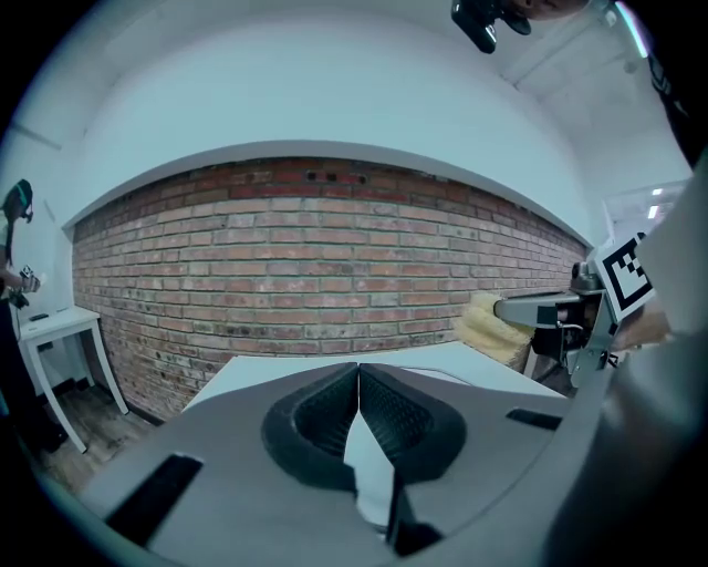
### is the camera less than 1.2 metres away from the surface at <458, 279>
Yes

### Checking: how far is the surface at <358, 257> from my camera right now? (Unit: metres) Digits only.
0.600

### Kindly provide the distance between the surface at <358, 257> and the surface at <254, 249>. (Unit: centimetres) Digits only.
37.7

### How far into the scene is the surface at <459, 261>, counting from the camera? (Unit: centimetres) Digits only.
67.3

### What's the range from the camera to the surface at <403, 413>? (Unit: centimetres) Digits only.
6.6

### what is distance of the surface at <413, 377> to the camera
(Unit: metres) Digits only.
0.085

